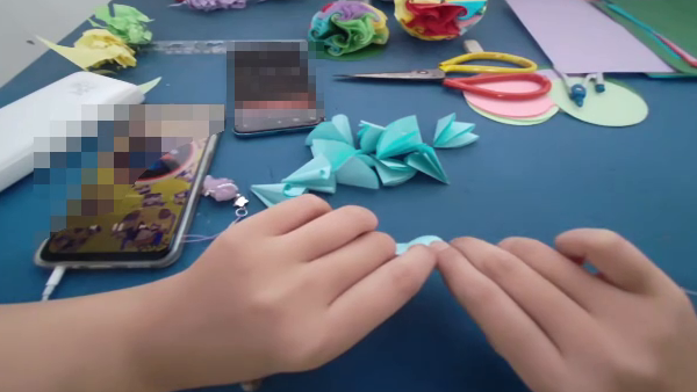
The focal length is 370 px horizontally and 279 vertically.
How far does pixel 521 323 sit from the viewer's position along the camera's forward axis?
0.491ft

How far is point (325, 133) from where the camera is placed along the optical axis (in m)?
0.271

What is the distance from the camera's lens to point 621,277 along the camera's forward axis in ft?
0.474

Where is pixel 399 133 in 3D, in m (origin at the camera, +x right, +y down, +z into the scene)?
(0.036, -0.060, 0.260)

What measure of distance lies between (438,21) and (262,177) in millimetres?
271

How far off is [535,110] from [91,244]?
1.171ft

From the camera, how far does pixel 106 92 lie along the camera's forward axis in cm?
28.0

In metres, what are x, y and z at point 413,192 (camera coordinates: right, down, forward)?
(0.046, -0.004, 0.267)

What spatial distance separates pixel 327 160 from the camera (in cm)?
25.7

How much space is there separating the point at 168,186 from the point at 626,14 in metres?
0.586

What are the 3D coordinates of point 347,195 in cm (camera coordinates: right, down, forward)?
(-0.1, -0.1, 26.4)

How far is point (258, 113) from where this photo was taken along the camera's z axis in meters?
0.293

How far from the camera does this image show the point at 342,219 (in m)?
0.154

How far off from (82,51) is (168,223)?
24.4cm

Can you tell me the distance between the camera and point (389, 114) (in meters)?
0.305

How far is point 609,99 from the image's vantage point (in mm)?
331
